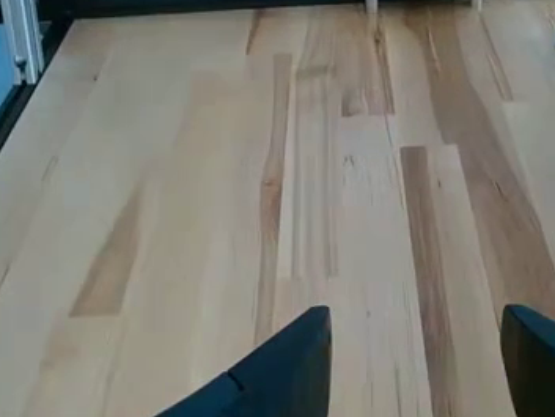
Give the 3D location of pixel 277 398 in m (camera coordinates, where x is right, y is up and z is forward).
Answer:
(0.000, -0.025, 0.067)

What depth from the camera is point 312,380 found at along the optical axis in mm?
82

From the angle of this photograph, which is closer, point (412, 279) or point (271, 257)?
point (412, 279)

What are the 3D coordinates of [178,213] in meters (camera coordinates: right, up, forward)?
(-0.067, -0.004, 0.376)

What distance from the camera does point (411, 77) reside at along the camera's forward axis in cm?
43.7

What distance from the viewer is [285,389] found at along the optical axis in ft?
0.226

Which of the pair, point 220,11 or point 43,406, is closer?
point 43,406

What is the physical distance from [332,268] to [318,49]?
0.248m

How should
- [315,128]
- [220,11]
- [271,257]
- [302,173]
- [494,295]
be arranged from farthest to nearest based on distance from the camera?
[220,11] → [315,128] → [302,173] → [271,257] → [494,295]

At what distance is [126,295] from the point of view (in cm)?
33.7

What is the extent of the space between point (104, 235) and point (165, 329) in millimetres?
94

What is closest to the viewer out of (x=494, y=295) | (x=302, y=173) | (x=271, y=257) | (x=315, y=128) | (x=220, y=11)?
(x=494, y=295)

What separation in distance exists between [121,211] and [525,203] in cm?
28.3

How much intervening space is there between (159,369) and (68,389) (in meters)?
0.050

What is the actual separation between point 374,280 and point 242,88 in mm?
229

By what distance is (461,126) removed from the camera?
0.388 m

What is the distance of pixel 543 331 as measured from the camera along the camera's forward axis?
0.266 feet

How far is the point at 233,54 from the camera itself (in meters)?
0.498

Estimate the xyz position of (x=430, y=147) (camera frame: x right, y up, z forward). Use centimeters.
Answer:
(11.7, 4.7, 37.9)

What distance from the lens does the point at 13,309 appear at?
345 mm

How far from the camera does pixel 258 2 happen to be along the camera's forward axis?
546mm

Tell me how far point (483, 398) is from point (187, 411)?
0.232 m

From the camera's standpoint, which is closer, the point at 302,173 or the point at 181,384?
the point at 181,384
